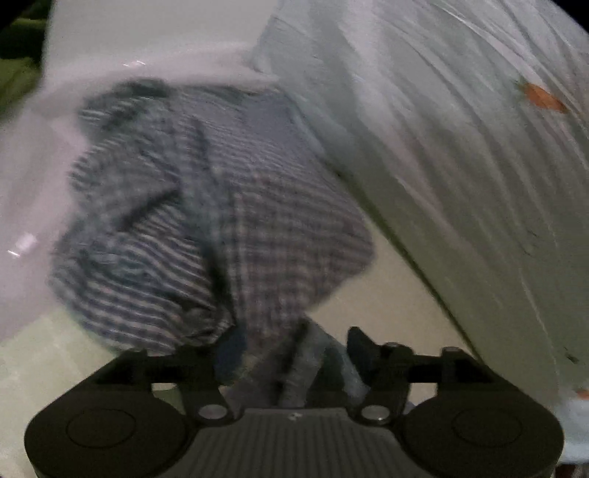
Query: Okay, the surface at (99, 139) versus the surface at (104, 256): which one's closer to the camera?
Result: the surface at (104, 256)
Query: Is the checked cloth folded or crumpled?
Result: Crumpled
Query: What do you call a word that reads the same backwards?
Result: A palindrome
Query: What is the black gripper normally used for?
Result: Grasping and holding objects
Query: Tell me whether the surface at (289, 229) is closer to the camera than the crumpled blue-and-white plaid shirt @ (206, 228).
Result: no
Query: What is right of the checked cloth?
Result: Pale fabric with orange motifs
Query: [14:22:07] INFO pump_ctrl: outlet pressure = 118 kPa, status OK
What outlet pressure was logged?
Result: The logged outlet pressure was 118 kPa.
